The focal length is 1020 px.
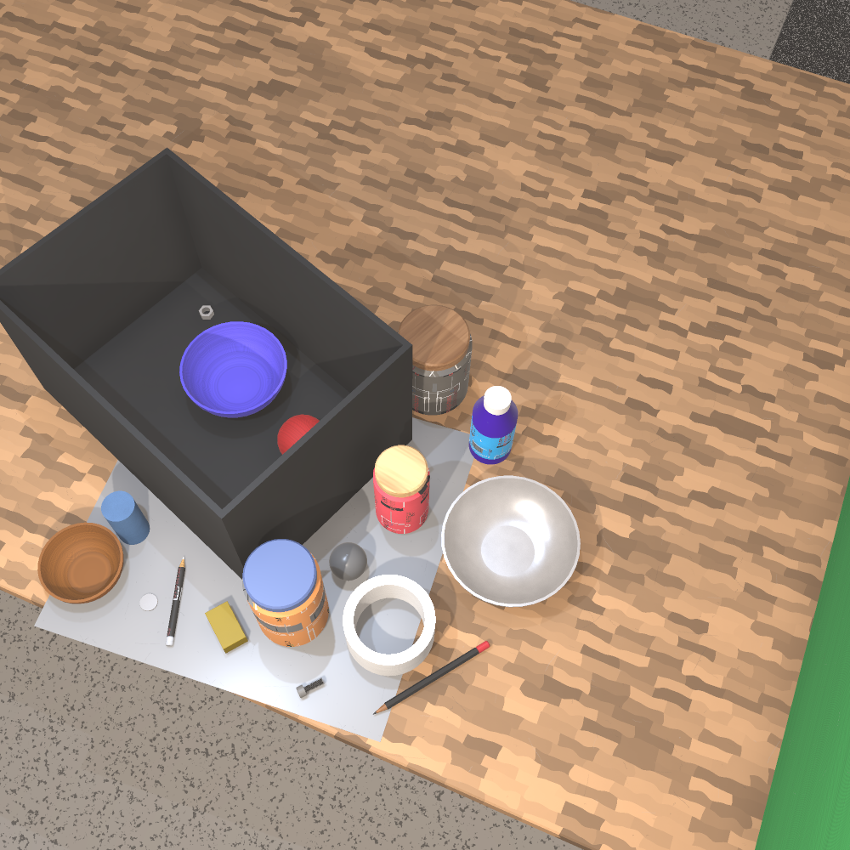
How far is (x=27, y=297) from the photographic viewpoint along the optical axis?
1.12 meters

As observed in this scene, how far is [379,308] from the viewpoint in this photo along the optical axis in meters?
1.31

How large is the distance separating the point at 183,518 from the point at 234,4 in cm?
85.9

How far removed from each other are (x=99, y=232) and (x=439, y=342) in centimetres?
40.1

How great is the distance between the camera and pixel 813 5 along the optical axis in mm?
1930

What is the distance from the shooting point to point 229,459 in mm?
1212

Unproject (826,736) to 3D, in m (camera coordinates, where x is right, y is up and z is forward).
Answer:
(0.372, -0.288, 0.941)

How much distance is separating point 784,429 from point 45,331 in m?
0.89

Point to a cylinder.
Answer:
[125, 518]

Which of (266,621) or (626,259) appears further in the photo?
(626,259)

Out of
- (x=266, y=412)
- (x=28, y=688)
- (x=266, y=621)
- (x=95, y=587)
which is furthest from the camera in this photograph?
(x=28, y=688)

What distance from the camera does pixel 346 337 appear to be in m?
1.14

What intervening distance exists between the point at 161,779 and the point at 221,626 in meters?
0.98

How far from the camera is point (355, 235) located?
1367 mm

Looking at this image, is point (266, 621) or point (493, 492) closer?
point (266, 621)

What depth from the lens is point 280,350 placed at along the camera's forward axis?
4.028 ft

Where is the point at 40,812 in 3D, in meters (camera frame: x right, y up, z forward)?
(-0.719, -0.724, 1.900)

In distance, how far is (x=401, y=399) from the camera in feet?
3.65
